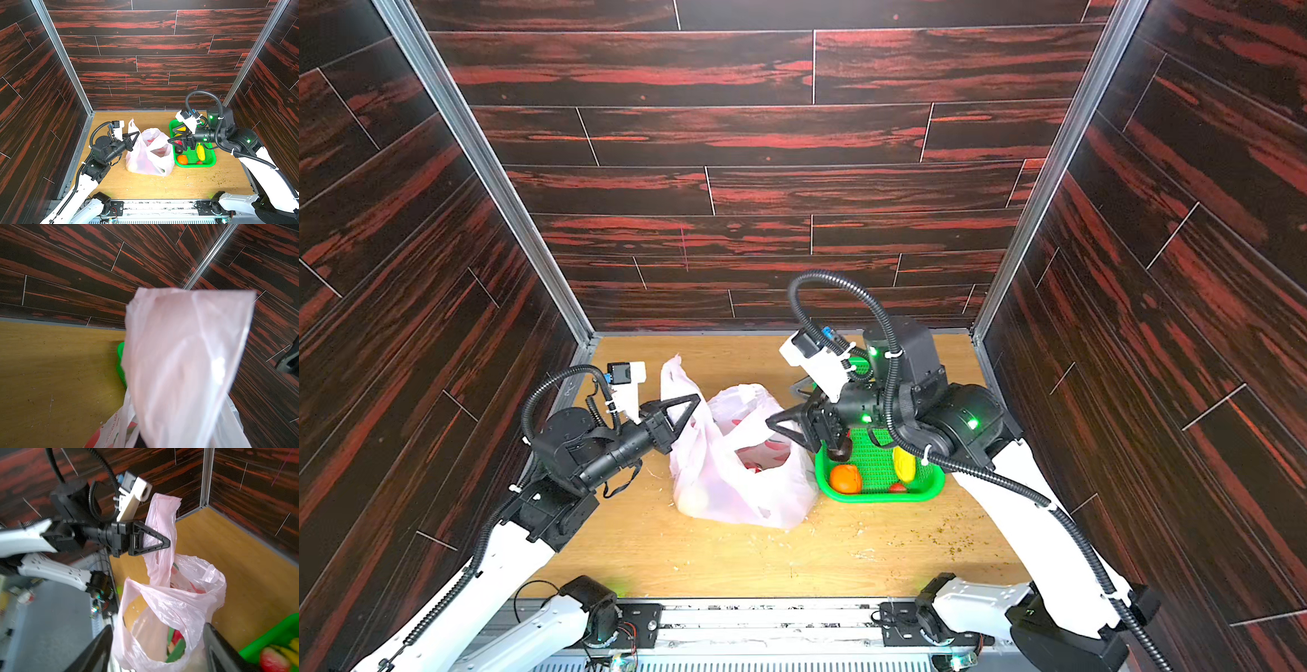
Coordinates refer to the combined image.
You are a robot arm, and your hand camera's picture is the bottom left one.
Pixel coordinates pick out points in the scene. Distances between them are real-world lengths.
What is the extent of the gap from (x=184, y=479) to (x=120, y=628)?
792 millimetres

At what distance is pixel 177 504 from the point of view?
22.8 centimetres

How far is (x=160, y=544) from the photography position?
0.25 metres

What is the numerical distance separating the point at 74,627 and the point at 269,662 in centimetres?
68.7

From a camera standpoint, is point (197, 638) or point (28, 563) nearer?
point (197, 638)

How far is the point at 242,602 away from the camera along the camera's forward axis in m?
0.45

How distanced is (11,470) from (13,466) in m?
0.02

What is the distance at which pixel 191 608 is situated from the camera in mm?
171

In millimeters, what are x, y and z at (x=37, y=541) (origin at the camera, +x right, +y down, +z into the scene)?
(-257, -40, 305)

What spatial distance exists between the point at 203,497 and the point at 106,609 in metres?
0.85

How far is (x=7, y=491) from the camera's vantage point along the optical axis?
1.634ft

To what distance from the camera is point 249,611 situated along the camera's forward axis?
16.82 inches

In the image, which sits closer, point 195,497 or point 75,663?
point 75,663

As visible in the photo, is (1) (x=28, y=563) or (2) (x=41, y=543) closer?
(2) (x=41, y=543)

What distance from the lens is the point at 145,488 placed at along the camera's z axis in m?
0.23

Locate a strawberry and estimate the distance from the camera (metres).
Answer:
[274, 661], 0.309 metres

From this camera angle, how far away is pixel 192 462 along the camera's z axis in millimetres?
667

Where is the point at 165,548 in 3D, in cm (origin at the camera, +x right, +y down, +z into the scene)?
(3.2, -2.2, 25.3)
